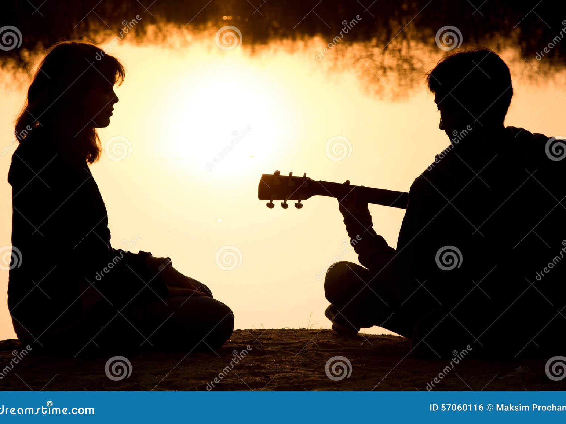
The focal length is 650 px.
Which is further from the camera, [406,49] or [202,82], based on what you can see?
[406,49]

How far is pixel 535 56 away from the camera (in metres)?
9.64

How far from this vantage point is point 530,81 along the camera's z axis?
891 cm

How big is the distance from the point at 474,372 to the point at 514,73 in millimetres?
6699

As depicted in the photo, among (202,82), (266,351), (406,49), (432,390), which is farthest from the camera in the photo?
(406,49)

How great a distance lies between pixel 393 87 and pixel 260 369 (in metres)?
5.93

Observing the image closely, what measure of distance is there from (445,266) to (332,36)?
6724mm

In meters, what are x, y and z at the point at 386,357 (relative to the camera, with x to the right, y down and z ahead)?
(0.60, 0.84, 3.75)

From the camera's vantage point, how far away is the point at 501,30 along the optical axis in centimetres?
984

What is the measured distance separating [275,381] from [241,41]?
6.64 m

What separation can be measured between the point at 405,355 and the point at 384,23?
7066mm

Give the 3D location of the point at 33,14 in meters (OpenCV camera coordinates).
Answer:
(-3.82, -3.02, 9.94)

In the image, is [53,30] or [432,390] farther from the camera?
[53,30]

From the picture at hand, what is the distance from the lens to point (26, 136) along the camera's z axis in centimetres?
353

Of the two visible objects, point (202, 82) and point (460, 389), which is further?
point (202, 82)

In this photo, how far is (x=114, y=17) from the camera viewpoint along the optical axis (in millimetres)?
9277

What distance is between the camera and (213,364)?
349cm

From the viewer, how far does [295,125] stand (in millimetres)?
7312

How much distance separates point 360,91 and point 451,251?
5150mm

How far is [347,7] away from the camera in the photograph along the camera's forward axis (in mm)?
9717

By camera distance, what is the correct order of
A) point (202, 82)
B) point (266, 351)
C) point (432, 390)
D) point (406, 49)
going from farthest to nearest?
point (406, 49)
point (202, 82)
point (266, 351)
point (432, 390)

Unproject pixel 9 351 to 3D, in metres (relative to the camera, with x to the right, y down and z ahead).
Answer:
(-1.70, 0.86, 4.02)

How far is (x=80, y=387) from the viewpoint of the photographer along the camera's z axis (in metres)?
2.91
